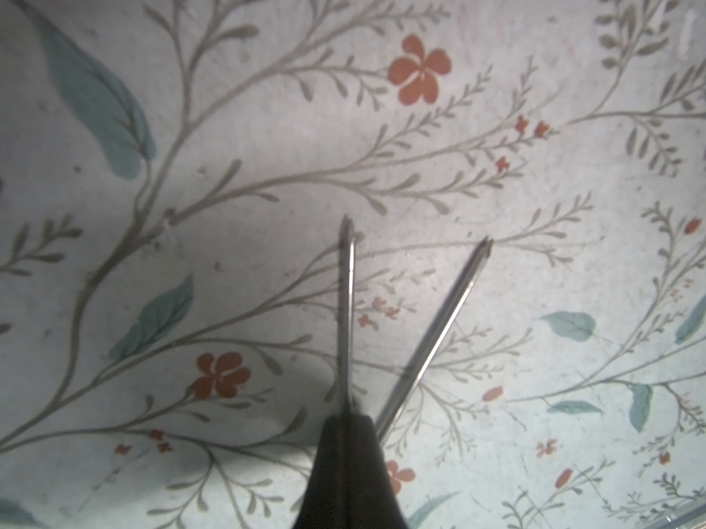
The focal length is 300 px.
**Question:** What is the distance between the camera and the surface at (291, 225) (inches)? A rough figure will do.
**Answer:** 3 inches

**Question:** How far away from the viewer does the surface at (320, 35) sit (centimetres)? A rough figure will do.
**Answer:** 6 centimetres

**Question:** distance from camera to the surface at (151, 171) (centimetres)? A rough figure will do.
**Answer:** 6 centimetres

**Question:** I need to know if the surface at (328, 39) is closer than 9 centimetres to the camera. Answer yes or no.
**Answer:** yes

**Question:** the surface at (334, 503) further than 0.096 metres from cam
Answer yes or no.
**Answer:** no

